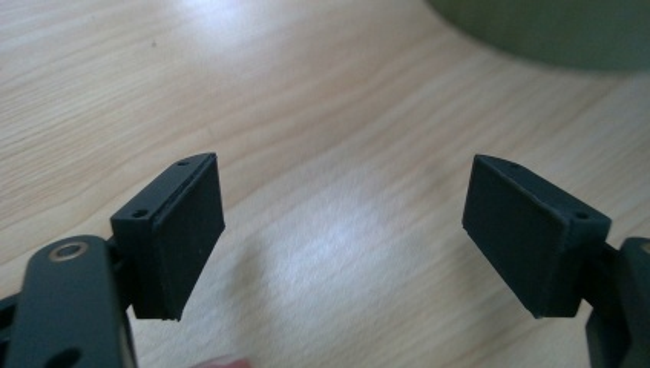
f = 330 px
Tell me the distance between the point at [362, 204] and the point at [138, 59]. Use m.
0.140 metres
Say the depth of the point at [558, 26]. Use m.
0.141 metres
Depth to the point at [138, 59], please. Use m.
0.172 metres
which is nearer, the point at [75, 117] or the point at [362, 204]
the point at [362, 204]
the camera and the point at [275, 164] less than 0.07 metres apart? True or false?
false
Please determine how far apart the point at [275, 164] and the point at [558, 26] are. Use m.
0.134 metres
